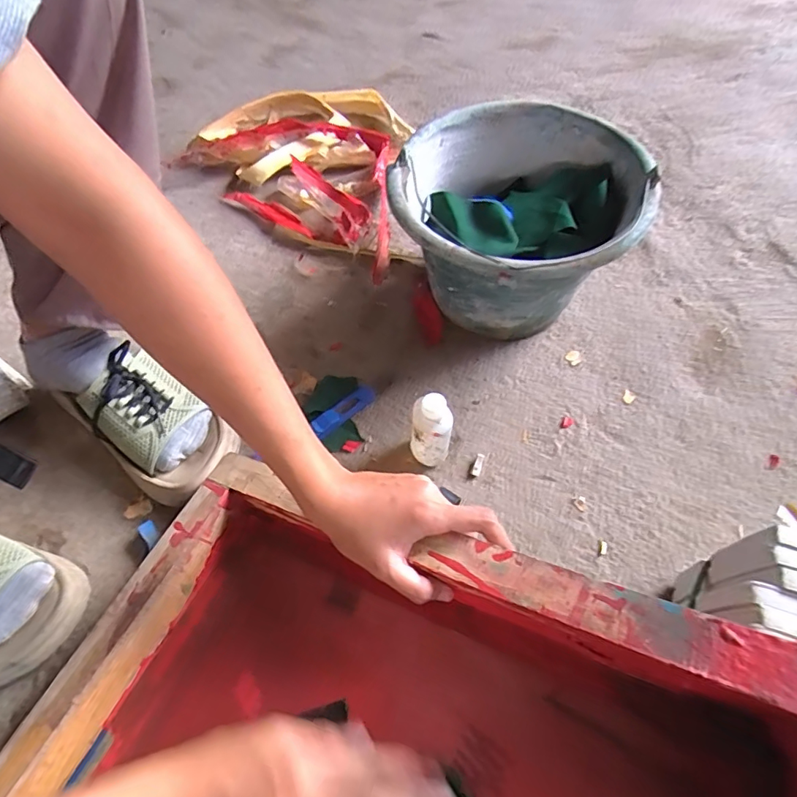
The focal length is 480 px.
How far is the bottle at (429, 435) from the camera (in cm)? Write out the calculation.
Opposite edges: (434, 392), (429, 468)
Real size ≈ 6.8 cm
Size in pixels = √((434 − 429)² + (468 − 392)²) = 76 px
Depth = focal length × real size ÷ size in pixels = 480 × 6.8 ÷ 76 = 42.9 cm
